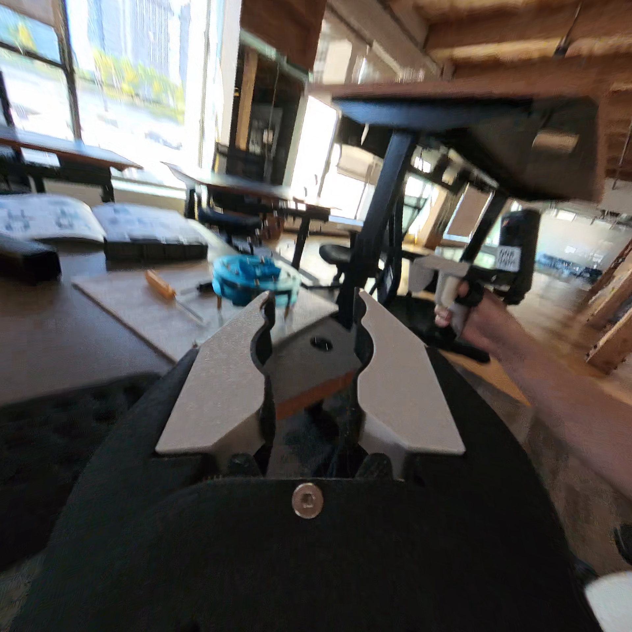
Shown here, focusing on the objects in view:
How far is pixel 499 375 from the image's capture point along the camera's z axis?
1.851m

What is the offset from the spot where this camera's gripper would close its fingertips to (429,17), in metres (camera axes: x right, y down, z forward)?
(1.683, -4.421, 3.793)

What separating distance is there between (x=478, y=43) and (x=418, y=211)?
4.099 metres

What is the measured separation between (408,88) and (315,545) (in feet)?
2.744

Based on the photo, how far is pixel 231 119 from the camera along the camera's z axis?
2798 millimetres

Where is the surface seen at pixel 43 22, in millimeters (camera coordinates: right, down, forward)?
(-2207, -2378, 2151)

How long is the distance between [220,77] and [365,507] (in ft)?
12.715

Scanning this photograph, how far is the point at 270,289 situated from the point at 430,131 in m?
0.637

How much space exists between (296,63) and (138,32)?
1.556 m

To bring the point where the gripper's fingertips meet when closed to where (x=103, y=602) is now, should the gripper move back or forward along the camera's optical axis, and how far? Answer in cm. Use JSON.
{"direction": "back", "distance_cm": 11.3}

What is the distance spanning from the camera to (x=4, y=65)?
2.148 m

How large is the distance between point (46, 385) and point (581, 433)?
21.79 inches

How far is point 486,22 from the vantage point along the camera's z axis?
3.675 meters

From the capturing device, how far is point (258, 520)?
48 millimetres

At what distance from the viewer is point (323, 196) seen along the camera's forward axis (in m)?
4.951

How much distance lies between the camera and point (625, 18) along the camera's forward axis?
2863 millimetres

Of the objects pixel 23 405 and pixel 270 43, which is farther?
pixel 270 43

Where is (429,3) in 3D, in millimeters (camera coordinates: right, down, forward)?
(1572, -4321, 3666)

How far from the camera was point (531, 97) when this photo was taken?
48.3 cm

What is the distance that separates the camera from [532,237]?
0.339 meters

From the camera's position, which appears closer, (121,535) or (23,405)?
(121,535)

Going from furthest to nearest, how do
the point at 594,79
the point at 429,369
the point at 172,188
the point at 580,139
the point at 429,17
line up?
the point at 429,17 > the point at 172,188 > the point at 580,139 > the point at 594,79 > the point at 429,369

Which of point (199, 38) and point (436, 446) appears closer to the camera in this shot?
point (436, 446)

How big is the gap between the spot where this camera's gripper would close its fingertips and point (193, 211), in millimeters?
1927

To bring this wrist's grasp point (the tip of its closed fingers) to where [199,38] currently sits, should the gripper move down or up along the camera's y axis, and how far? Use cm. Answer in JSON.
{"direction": "up", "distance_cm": 293.7}

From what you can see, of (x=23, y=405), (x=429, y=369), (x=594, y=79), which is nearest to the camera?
(x=429, y=369)

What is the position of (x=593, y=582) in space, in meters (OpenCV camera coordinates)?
(0.292, 0.280, 0.279)
